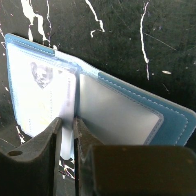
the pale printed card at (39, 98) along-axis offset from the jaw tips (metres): 0.017
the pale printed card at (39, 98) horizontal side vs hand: left
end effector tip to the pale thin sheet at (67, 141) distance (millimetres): 20
